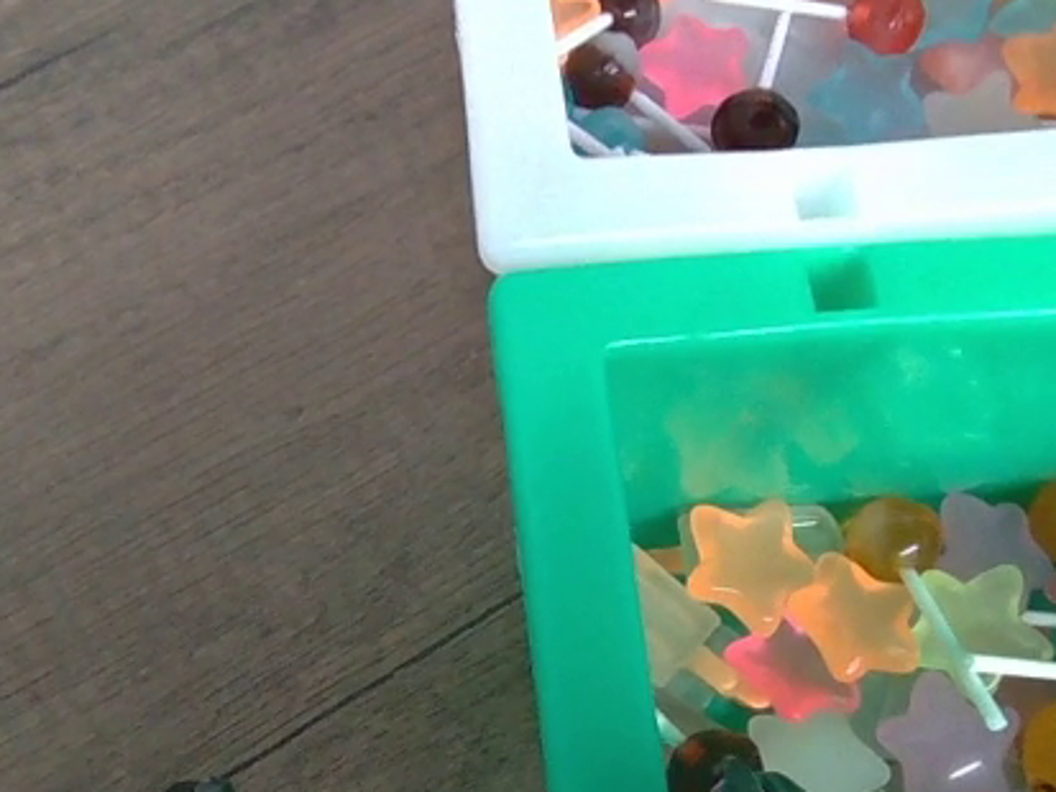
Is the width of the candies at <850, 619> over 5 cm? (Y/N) N
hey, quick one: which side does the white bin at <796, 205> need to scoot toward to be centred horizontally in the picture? Left
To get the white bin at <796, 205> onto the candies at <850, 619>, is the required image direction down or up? Down
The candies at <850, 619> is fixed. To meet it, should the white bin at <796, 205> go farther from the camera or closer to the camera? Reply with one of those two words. Farther
